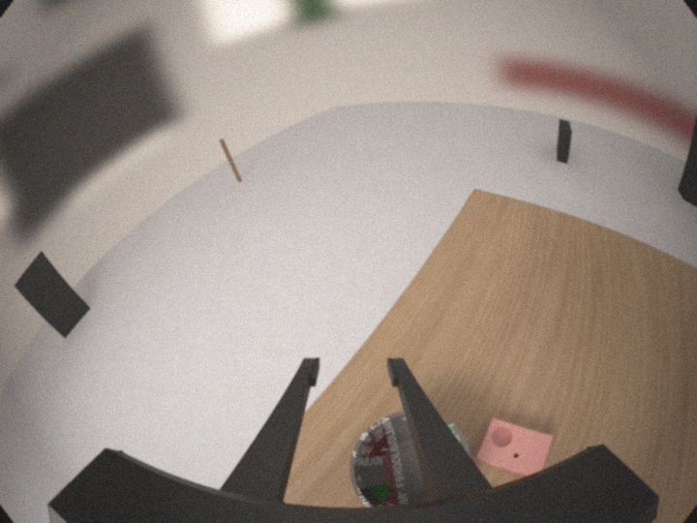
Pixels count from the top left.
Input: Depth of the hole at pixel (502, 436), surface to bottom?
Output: About 1 cm
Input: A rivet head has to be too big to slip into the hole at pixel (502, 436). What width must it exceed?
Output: About 2 cm
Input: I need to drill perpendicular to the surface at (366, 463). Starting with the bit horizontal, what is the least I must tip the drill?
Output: About 24 degrees
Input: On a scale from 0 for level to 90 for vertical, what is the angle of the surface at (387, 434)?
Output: About 64 degrees
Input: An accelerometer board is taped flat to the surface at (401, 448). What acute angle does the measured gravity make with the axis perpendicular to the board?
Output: About 1 degree
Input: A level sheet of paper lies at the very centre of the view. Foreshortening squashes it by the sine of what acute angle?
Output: About 41 degrees
